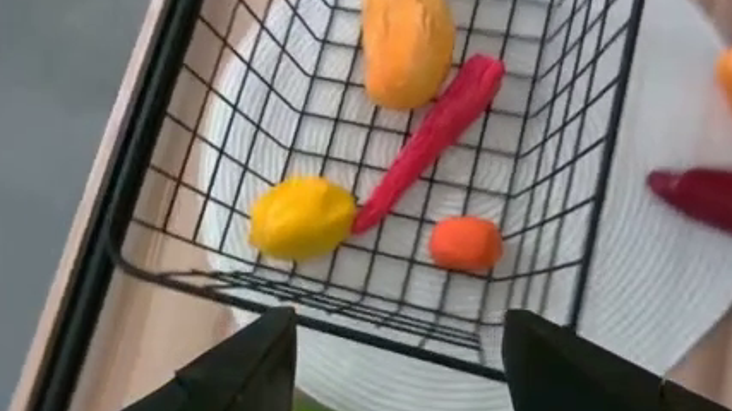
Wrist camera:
[INFO] depth to the lemon: 0.338 m
[INFO] the lemon_width: 0.064 m
[INFO] the red pepper camera depth: 0.344 m
